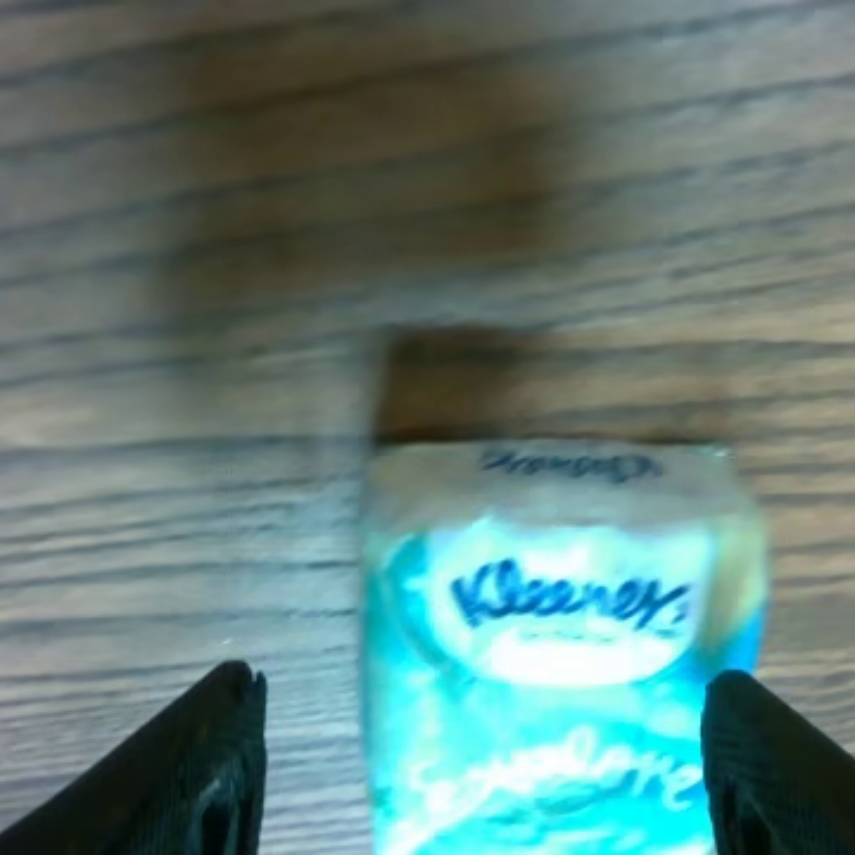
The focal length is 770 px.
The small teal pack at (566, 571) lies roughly 2 centimetres from the fingertips.
